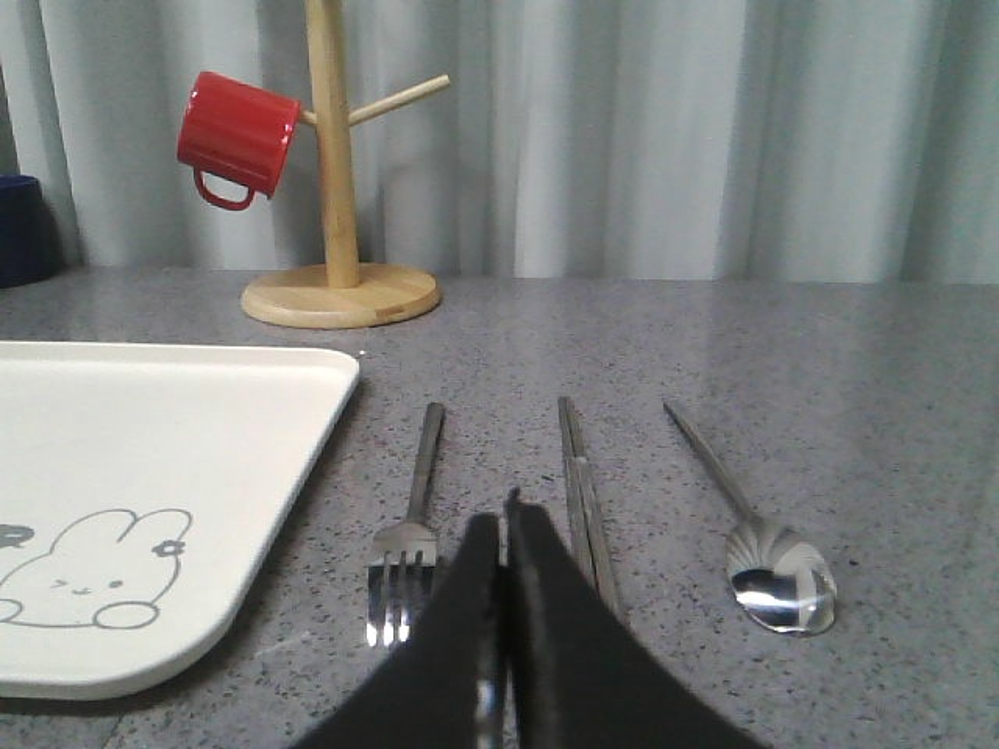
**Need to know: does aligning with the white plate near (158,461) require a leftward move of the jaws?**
Yes.

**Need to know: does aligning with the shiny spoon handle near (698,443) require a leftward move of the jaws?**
No.

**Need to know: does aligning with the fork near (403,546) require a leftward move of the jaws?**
Yes.

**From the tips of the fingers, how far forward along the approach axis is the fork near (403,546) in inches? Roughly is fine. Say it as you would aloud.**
Five inches.

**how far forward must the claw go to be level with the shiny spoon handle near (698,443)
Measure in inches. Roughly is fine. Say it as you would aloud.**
Nine inches.

